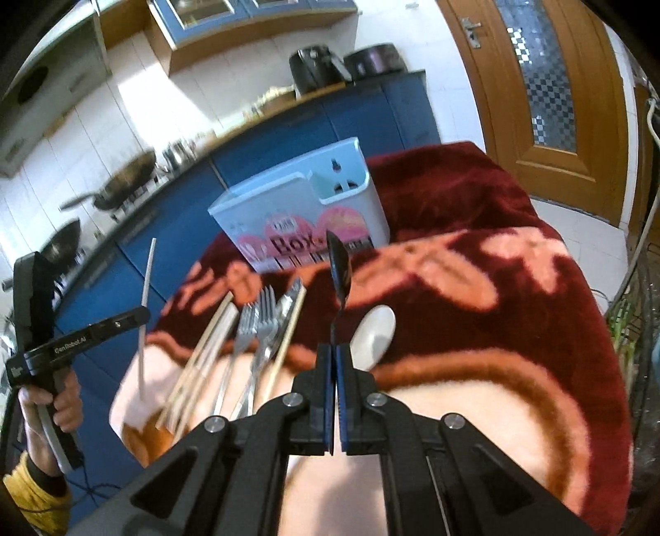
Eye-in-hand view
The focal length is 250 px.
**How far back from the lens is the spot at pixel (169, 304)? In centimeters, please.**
It's about 39.7 cm away.

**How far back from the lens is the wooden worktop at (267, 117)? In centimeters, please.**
It's about 66.1 cm away.

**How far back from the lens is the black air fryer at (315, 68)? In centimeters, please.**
It's about 85.5 cm away.

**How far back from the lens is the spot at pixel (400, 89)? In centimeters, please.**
It's about 95.0 cm away.

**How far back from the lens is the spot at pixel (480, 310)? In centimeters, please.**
It's about 15.9 cm away.

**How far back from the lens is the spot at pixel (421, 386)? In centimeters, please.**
It's about 14.1 cm away.

